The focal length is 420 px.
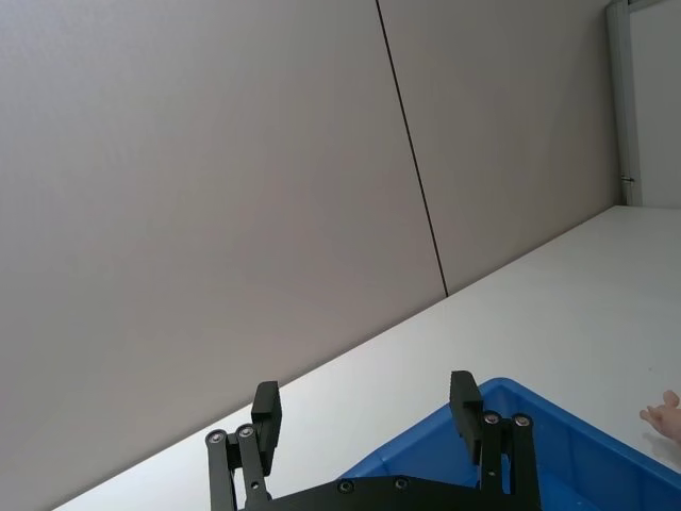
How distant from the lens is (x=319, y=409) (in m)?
0.473

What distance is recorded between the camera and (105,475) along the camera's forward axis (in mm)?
450

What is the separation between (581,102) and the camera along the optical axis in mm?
703

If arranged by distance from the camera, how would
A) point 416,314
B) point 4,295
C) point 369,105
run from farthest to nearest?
1. point 416,314
2. point 369,105
3. point 4,295

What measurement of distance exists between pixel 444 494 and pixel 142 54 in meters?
0.462

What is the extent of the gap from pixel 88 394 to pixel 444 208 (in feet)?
1.638

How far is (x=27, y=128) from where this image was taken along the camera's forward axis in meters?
0.382

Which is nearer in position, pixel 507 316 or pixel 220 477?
pixel 220 477

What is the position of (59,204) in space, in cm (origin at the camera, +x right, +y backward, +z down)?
(-27.0, -39.6, -4.2)

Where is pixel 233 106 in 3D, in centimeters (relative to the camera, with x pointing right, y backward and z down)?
(-12.1, -46.4, -15.8)

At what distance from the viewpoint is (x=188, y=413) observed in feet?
1.583

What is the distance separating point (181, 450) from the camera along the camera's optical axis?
18.41 inches

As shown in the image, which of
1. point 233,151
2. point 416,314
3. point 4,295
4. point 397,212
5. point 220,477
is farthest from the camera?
point 416,314

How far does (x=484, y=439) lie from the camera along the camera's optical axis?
14.3 cm

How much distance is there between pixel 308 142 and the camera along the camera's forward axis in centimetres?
50.9

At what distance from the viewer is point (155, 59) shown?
42.4cm

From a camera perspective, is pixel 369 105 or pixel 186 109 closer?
pixel 186 109

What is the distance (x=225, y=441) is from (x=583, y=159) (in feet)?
2.567

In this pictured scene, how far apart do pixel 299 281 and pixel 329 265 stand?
0.147ft

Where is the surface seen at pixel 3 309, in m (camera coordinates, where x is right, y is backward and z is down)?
(-0.314, -0.385, 0.056)

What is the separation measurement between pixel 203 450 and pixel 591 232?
2.249ft

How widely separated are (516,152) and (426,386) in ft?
1.335

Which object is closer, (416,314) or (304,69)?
(304,69)
